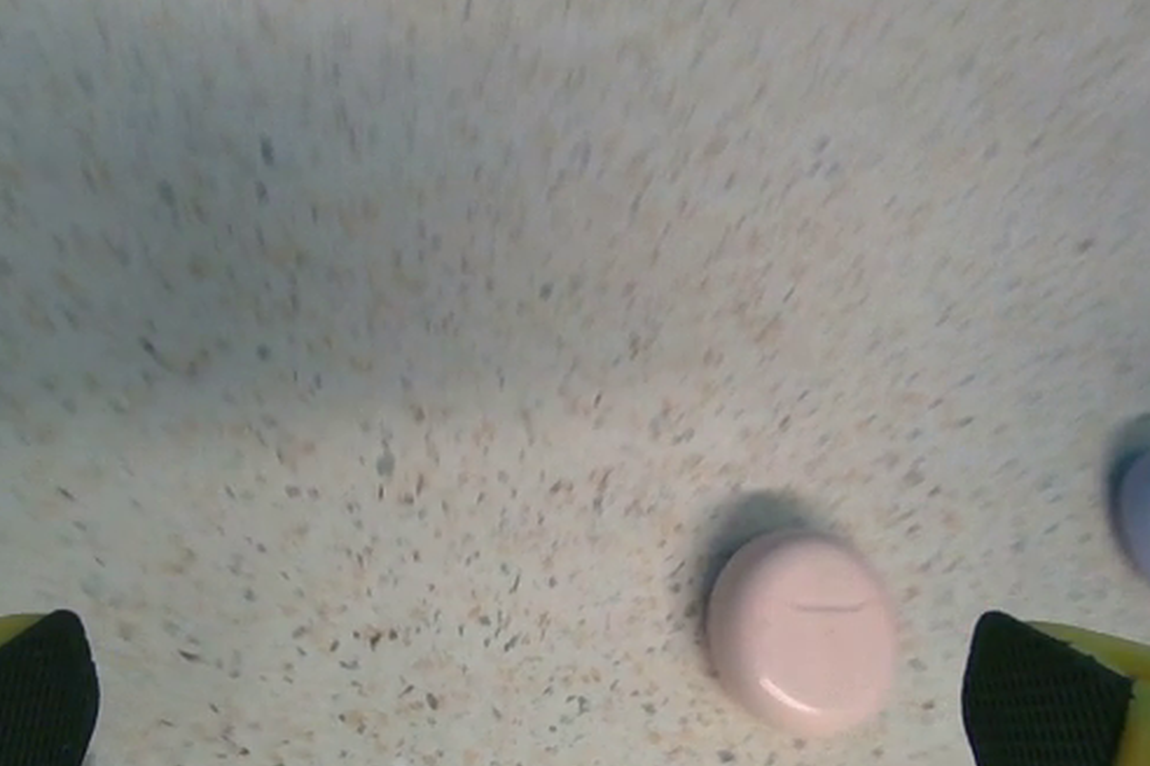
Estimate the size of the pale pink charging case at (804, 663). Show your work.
Physical size ≈ 4.7 cm
Edge pixels: (788, 533), (814, 737)
Size in pixels = √((814 - 788)² + (737 - 533)²) = 206 px
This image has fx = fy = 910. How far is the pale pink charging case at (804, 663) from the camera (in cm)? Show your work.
Distance = focal length · physical size / size in pixels = 910 · 4.7 / 206 = 20.8 cm
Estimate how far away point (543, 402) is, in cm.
23.4
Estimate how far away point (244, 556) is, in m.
0.201
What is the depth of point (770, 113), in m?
0.285
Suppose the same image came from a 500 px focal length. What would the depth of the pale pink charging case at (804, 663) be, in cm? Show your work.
Distance = focal length · physical size / size in pixels = 500 · 4.7 / 206 = 11.4 cm
